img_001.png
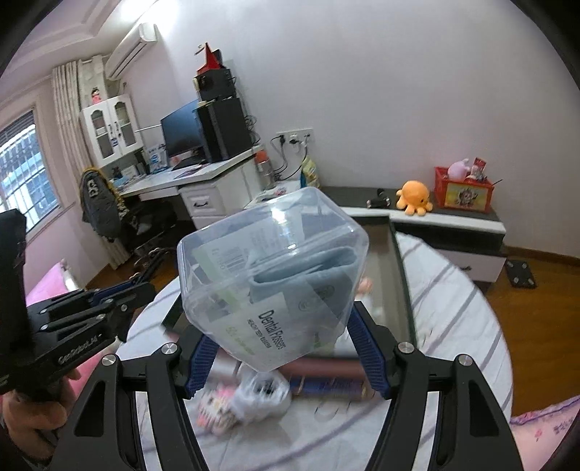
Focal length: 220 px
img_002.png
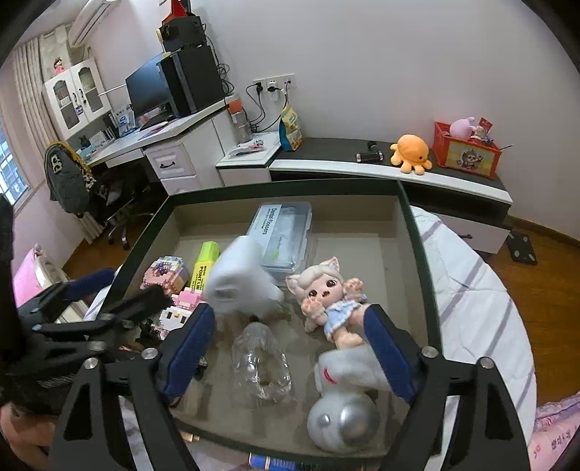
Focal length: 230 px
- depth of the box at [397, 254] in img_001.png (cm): 26.1
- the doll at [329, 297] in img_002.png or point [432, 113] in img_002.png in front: doll at [329, 297] in img_002.png
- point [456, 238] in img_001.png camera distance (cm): 85.7
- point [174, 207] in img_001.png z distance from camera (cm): 217.5
